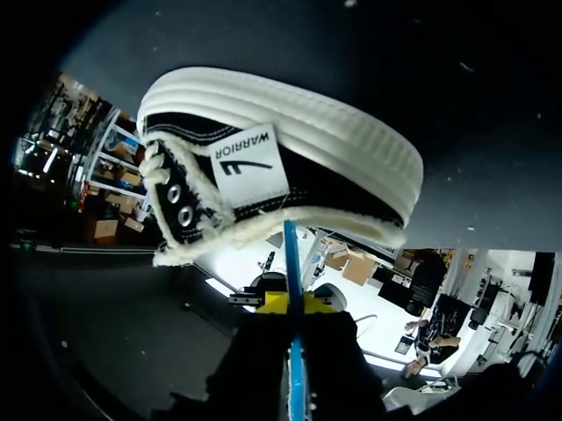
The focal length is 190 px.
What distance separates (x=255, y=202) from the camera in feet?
0.28

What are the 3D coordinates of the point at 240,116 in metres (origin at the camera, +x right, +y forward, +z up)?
(-0.026, 0.078, 0.054)

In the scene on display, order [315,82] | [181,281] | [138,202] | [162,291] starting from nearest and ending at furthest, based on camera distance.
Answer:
[315,82] < [138,202] < [162,291] < [181,281]

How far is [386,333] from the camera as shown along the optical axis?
2.81 m

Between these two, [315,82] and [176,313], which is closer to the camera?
[315,82]

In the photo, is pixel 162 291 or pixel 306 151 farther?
pixel 162 291

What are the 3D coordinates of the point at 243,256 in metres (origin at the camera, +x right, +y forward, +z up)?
(-1.034, 3.724, -0.681)

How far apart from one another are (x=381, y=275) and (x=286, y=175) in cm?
317.9

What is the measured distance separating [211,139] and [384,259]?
1.44 meters

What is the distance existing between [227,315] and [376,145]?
434.4 cm

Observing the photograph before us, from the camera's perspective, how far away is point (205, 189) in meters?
0.09

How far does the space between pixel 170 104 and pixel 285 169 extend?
0.09m

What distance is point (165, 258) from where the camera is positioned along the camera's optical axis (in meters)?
0.09

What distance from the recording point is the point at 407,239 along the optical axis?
10.09 inches

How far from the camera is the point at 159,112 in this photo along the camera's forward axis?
8.5 cm

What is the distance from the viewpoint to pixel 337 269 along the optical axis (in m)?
1.84

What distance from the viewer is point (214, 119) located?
81 mm

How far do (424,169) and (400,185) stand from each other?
31 mm

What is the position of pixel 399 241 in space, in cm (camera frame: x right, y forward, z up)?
(6.3, 9.5, -1.0)

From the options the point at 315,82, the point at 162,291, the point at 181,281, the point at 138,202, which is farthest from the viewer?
the point at 181,281

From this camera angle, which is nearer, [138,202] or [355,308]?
[138,202]

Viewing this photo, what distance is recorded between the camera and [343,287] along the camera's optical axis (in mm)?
3101

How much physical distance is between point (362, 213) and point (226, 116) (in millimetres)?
83
